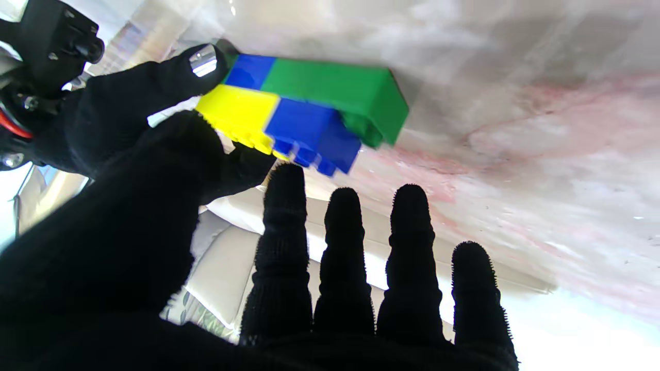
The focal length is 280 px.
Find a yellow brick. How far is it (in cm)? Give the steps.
Pixel: (237, 108)
Opposite edges: (232, 139), (241, 88)
Size in the image = √((241 − 232)² + (139 − 88)²) = 52 px
Physical size ≈ 2.6 cm
Distance from the camera = focal length × physical size ÷ size in the image = 280 × 2.6 ÷ 52 = 14.0 cm
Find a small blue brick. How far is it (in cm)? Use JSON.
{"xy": [250, 70], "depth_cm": 14.4}
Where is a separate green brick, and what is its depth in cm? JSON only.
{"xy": [356, 89], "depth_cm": 10.5}
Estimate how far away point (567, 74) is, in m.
0.075
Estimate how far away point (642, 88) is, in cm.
6.8
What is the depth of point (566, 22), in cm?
6.3
